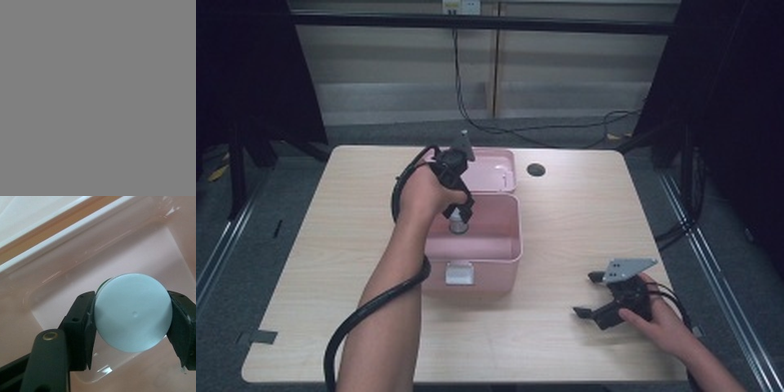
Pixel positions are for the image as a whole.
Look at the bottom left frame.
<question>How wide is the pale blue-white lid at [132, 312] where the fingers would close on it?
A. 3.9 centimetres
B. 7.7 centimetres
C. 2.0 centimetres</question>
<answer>A</answer>
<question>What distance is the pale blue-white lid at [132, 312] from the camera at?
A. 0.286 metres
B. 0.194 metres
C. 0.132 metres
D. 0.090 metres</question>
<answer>D</answer>
